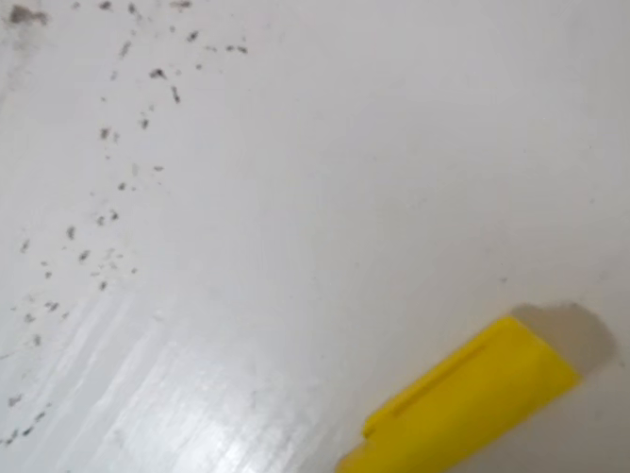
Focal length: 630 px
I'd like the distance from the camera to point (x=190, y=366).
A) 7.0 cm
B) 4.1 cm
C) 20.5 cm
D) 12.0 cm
D
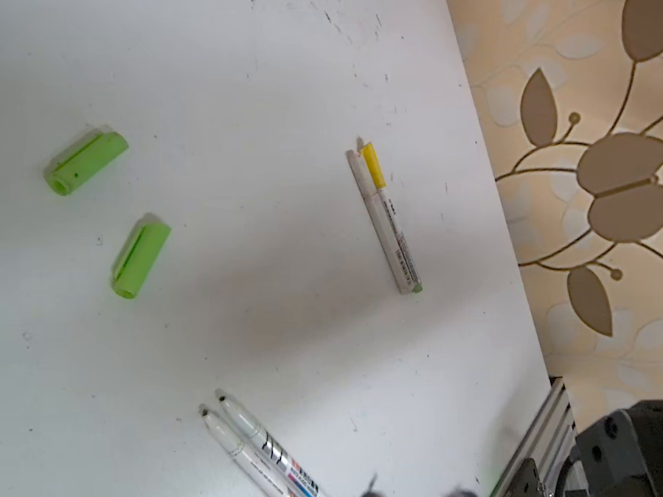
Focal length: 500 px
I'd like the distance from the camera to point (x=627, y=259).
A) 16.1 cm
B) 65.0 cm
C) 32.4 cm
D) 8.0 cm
B
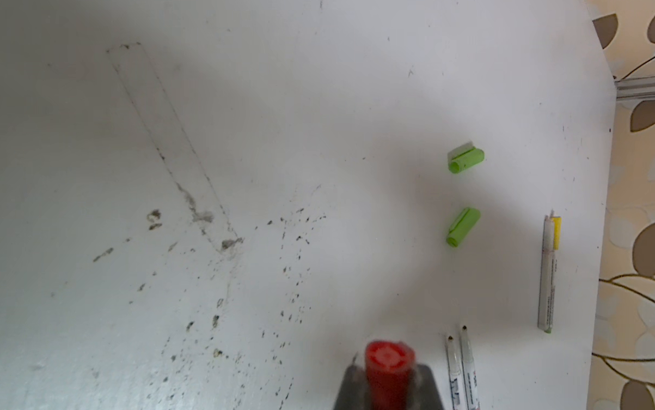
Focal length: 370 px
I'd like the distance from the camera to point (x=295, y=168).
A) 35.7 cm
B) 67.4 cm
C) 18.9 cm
C
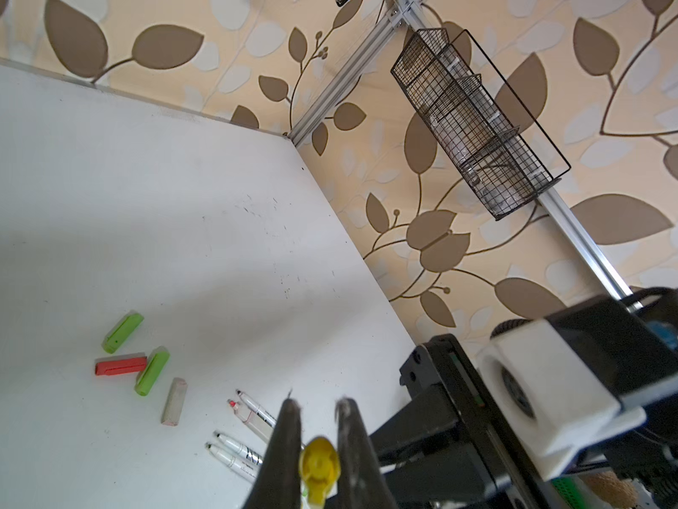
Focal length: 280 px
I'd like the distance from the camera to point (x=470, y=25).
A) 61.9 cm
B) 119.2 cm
A
